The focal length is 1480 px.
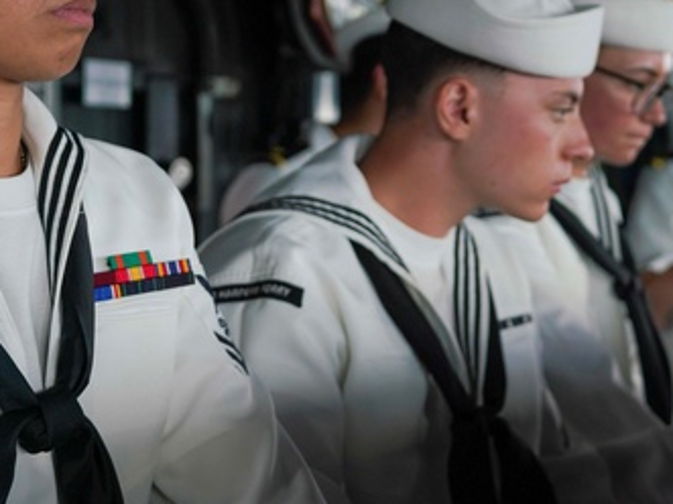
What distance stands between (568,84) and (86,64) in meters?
2.46

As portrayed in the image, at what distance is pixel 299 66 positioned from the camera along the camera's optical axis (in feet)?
17.0

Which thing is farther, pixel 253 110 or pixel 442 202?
pixel 253 110

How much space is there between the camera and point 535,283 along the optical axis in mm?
2804

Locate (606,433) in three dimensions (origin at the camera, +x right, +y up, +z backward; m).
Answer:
(0.49, -0.33, -2.68)

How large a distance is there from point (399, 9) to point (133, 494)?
1.17m

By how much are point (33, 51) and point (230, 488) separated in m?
0.50

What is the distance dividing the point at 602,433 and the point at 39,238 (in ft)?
4.74

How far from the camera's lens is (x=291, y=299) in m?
2.04

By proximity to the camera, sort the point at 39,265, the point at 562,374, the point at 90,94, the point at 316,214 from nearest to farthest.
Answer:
the point at 39,265 → the point at 316,214 → the point at 562,374 → the point at 90,94

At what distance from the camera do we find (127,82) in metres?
4.63

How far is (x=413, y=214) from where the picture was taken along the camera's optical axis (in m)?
2.33

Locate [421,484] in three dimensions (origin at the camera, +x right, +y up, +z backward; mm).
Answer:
(128, -349, -2221)

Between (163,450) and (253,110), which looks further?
(253,110)

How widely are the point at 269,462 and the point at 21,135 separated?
44 centimetres

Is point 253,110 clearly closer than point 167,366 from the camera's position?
No

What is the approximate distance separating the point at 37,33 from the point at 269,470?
52 centimetres

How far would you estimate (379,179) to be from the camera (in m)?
2.36

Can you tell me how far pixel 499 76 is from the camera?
231cm

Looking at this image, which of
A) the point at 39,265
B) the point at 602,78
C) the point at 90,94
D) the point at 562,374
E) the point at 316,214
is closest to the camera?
the point at 39,265

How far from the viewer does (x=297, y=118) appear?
5.15 m

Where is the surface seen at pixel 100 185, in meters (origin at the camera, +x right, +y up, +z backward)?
(-0.26, 0.07, -1.61)

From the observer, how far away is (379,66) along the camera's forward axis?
357cm
